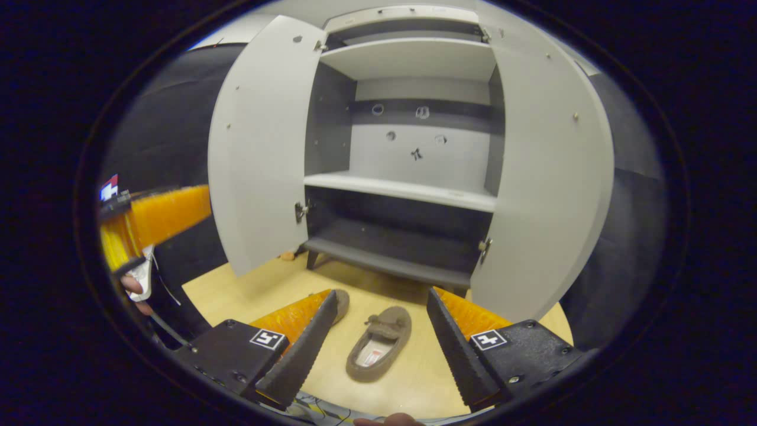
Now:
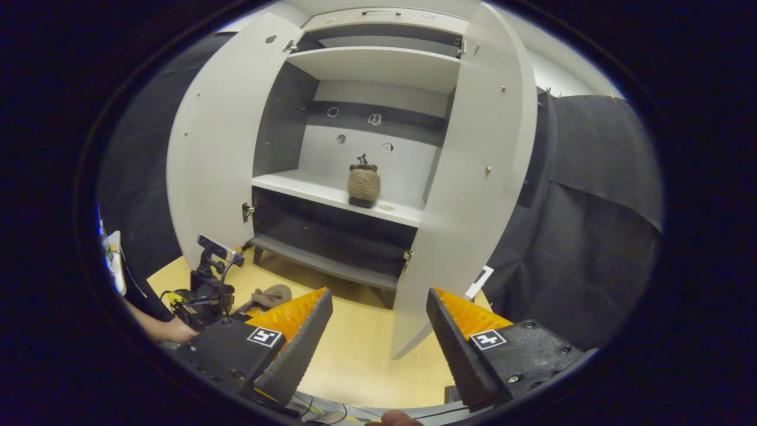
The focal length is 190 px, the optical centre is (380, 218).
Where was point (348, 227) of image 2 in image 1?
[409, 226]
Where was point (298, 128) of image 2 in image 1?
[345, 129]
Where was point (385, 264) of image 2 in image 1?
[455, 261]
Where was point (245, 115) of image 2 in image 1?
[289, 112]
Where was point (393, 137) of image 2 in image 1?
[444, 129]
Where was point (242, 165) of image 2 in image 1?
[293, 164]
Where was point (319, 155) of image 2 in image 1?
[370, 154]
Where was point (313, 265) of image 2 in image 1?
[376, 265]
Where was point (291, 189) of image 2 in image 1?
[347, 184]
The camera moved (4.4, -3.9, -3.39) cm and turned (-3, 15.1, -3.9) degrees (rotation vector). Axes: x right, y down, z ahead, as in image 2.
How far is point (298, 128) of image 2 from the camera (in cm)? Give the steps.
Same point in image 1: (345, 129)
Lens distortion: too large to triangulate
Depth ≈ 56.5 cm
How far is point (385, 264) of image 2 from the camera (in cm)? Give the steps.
Same point in image 1: (455, 261)
Lens distortion: too large to triangulate
Depth ≈ 52.9 cm
